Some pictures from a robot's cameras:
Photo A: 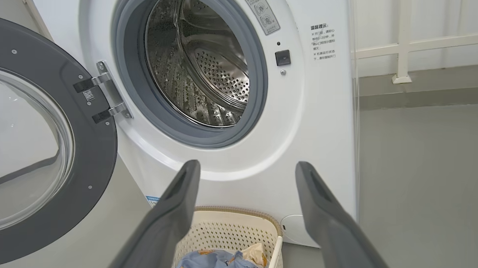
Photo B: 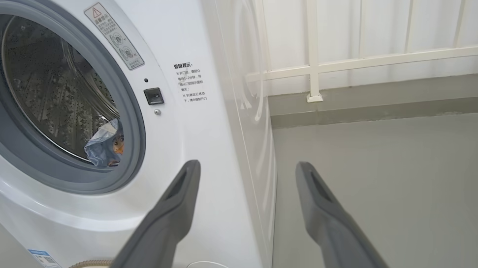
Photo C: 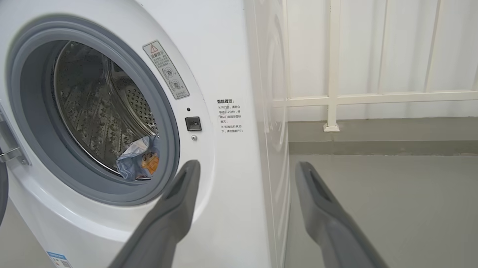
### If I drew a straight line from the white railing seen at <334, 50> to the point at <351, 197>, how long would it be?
approx. 56.4 centimetres

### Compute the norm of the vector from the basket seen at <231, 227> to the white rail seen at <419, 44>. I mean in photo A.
approx. 97.6 centimetres

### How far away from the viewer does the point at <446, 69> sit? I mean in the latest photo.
approx. 92.3 centimetres

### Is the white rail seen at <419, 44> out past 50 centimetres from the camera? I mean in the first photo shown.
yep

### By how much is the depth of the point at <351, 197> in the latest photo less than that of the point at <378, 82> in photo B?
30.3 centimetres

